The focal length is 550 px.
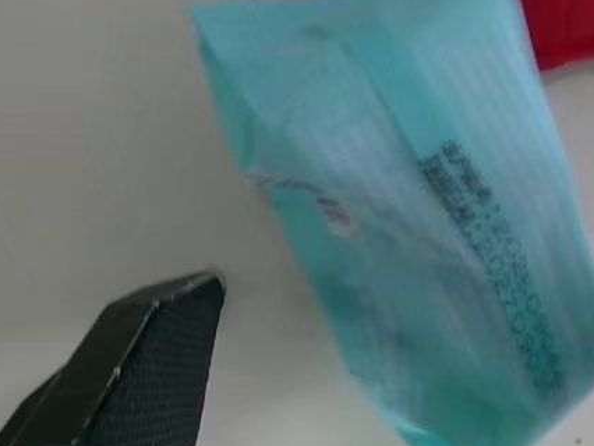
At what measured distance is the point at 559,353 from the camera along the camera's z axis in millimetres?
83

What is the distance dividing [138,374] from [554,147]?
0.069 metres

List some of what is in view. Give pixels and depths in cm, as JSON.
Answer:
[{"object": "teal packet", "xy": [420, 248], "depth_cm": 7.7}]

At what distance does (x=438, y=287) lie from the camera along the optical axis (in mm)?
80

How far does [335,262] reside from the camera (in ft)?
0.294

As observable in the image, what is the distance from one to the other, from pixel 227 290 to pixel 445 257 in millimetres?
48

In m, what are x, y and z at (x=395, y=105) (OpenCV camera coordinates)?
(0.014, -0.017, 0.078)

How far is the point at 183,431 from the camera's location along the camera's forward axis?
0.081 m

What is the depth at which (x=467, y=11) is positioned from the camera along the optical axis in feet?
0.264

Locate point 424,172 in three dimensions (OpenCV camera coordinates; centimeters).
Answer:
(1.7, -0.7, 7.3)

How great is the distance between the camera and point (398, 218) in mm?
76

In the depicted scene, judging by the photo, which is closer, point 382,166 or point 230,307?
point 382,166

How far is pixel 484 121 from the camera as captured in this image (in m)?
0.080

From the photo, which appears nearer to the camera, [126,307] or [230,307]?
[126,307]

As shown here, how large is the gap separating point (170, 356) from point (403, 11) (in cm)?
6.1

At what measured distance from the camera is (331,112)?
78mm

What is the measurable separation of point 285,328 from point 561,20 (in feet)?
0.260
